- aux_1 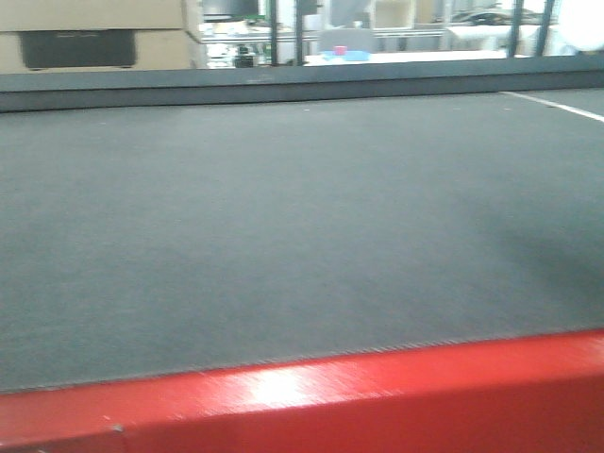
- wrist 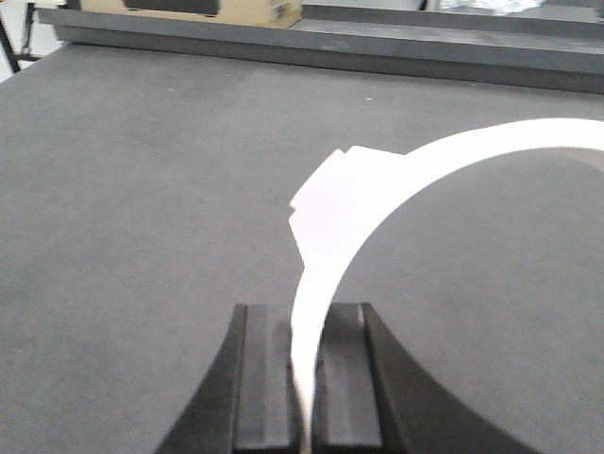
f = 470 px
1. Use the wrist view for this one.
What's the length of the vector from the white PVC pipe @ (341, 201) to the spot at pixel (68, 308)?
45.0 centimeters
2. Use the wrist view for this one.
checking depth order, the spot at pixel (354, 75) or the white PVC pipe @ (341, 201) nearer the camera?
the white PVC pipe @ (341, 201)
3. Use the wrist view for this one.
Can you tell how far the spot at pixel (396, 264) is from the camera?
53.2 centimeters
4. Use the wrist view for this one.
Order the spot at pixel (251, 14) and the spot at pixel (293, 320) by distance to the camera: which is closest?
the spot at pixel (293, 320)
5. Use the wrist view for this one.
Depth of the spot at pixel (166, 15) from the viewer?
111.2 centimeters
